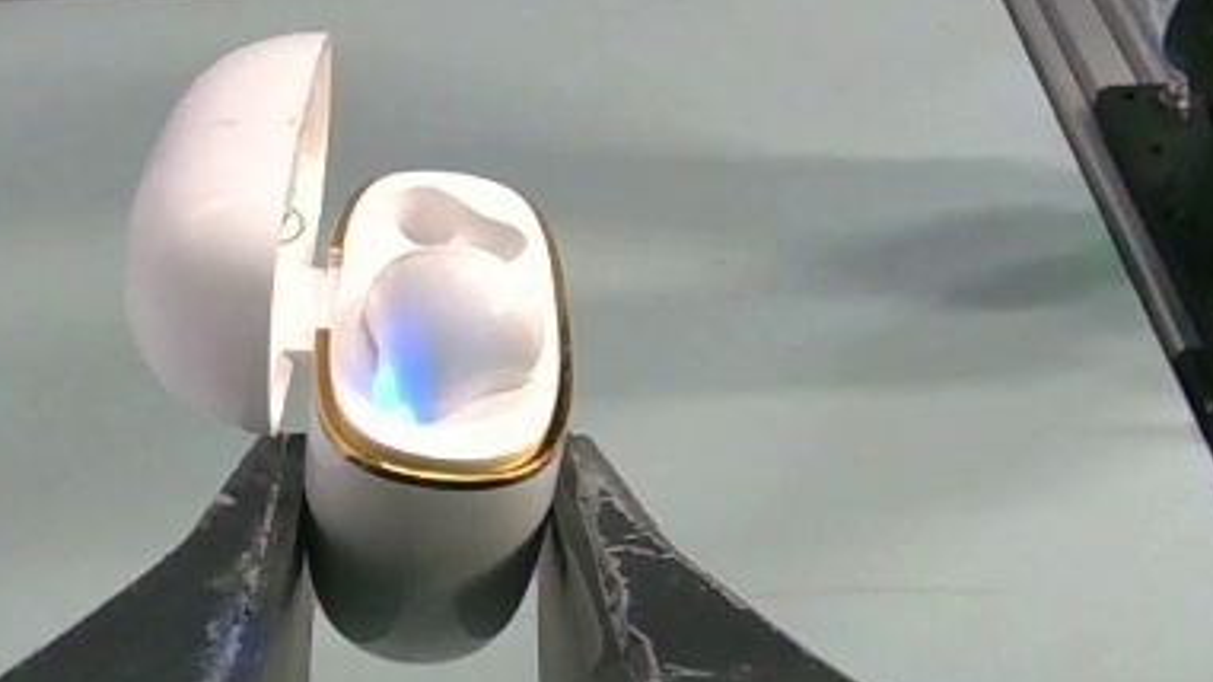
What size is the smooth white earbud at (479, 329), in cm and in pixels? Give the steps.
Physical span ≈ 1.5 cm
Edge pixels: (371, 340), (539, 323)
Span in the image = √((539 - 371)² + (340 - 323)²) = 169 px
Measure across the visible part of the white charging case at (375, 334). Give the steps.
Physical span ≈ 5.3 cm
Edge pixels: (195, 84), (530, 550)
Span in the image = √((530 - 195)² + (550 - 84)²) = 574 px
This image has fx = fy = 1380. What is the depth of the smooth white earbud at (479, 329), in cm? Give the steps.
Depth = focal length × physical span / span in the image = 1380 × 1.5 / 169 = 12.2 cm
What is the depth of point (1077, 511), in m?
0.522
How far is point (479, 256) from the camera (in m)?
0.122
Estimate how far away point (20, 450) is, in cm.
58.4
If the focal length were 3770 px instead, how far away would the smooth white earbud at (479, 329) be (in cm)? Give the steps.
Depth = focal length × physical span / span in the image = 3770 × 1.5 / 169 = 33.5 cm
